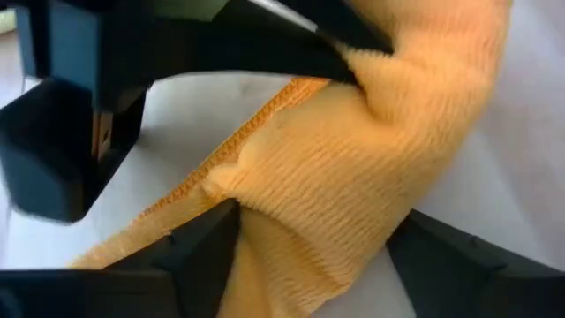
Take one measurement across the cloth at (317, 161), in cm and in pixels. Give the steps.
Real span: about 6.8 cm
Endpoints: (265, 106), (387, 236)
Span in the image = sqrt((387 - 265)^2 + (236 - 106)^2) = 178 px
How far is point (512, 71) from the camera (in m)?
0.109
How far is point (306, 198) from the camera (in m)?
0.084
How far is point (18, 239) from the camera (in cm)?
13.0
